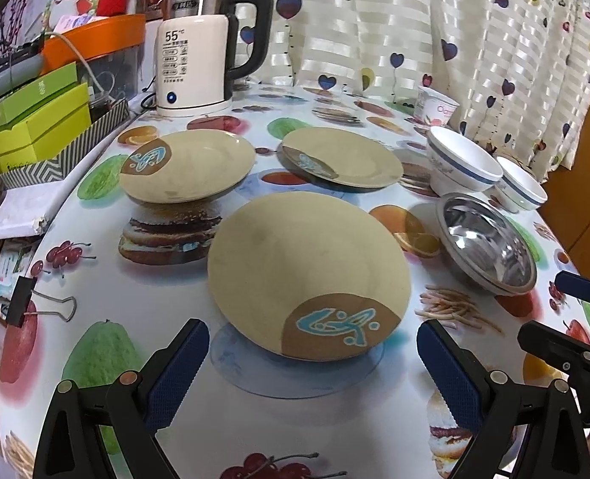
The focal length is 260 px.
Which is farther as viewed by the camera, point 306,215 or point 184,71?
point 184,71

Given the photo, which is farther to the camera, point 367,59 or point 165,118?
point 367,59

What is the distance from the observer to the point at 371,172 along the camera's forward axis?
29.5 centimetres

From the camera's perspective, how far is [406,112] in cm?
59.4

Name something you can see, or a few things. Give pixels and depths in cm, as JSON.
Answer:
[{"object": "table", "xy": [269, 431], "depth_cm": 11.5}]

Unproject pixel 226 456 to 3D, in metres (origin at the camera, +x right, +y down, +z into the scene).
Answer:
(-0.040, 0.117, 0.101)

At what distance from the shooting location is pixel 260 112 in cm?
41.4

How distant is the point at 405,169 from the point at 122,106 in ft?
1.657

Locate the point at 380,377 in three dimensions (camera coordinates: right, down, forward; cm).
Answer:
(5.3, 8.8, 14.3)

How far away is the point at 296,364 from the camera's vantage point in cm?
14.6

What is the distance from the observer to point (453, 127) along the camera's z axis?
0.612 meters

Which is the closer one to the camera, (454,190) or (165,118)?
(454,190)

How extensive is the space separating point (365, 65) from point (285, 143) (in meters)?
0.471

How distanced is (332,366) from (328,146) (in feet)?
0.885

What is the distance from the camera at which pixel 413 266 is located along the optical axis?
21.2 cm

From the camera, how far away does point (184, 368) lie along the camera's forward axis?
0.268 ft

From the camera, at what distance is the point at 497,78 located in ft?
1.693

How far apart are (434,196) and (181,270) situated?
0.302m
